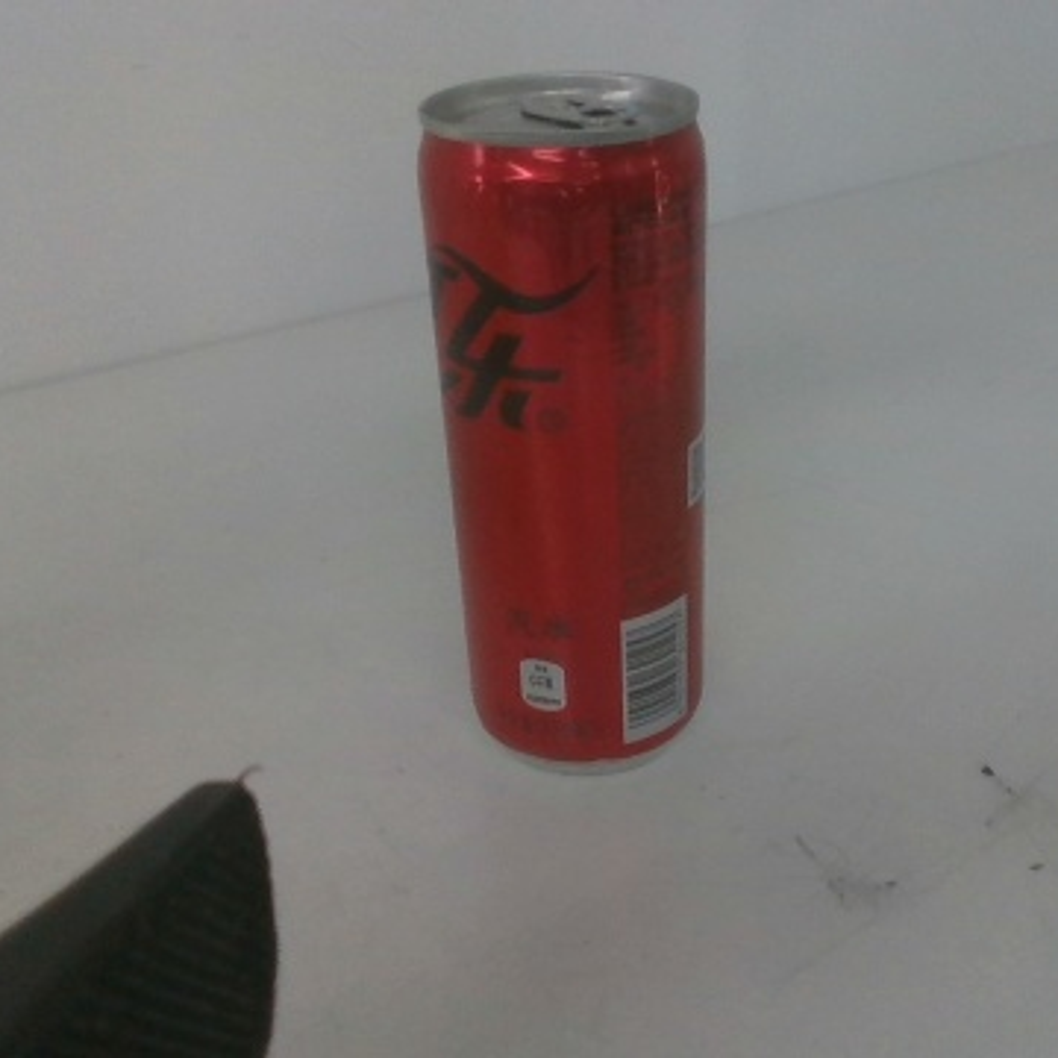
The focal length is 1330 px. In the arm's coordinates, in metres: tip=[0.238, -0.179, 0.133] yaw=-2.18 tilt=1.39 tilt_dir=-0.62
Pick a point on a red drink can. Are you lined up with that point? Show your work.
Red drink can: pixel (562, 418)
Where the gripper would land if lowered vertically: below the picture
Gap right in the picture ≈ -0.016 m
Gap up in the picture ≈ 0.151 m
Picture right, in the arm's axes = (cos(yaw), sin(yaw)) = (cos(-2.18), sin(-2.18)) = (-0.572, -0.820)
Picture up, in the arm's axes = (-sin(yaw), cos(yaw)) = (0.820, -0.572)
Move = gap right · picture right + gap up · picture up = -0.016 · (-0.572, -0.820) + 0.151 · (0.820, -0.572) = (0.133, -0.073) m
New position = tip + move = (0.238, -0.179) + (0.133, -0.073) = (0.371, -0.252) m
Length of the move = √(0.133² + (-0.073)²) = 0.152 m
Lined up (within 0.02 m)? 0.152 ≥ 0.02, so no
